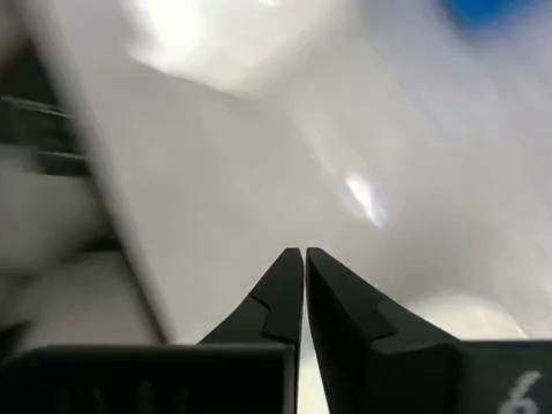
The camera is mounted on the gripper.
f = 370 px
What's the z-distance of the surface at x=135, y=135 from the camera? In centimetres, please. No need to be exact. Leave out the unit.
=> 30
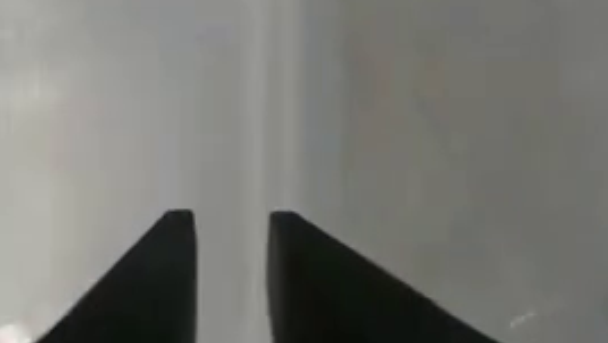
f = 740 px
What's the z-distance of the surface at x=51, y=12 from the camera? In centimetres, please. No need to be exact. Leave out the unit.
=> 27
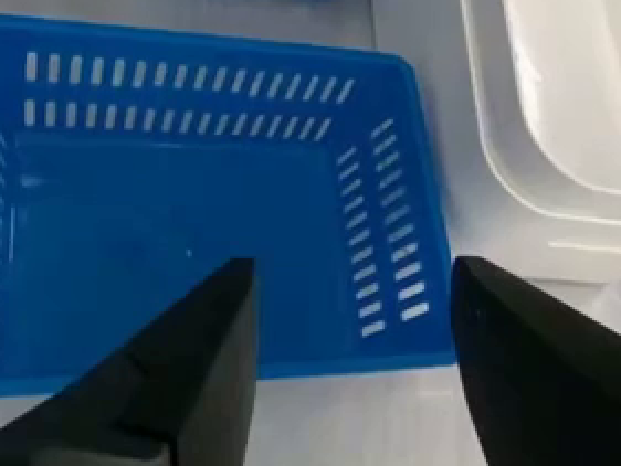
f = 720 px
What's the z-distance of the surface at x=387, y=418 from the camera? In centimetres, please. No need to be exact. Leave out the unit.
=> 27
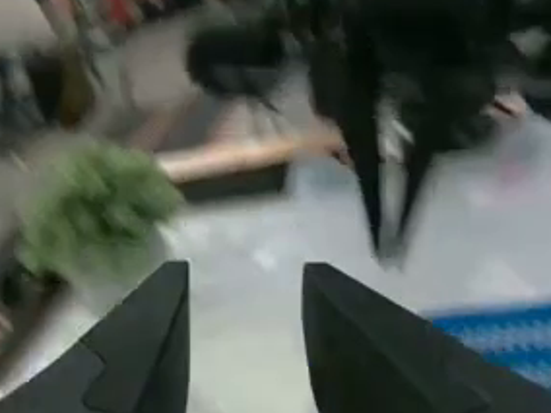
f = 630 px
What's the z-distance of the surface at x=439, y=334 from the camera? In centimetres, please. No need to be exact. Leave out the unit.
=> 8
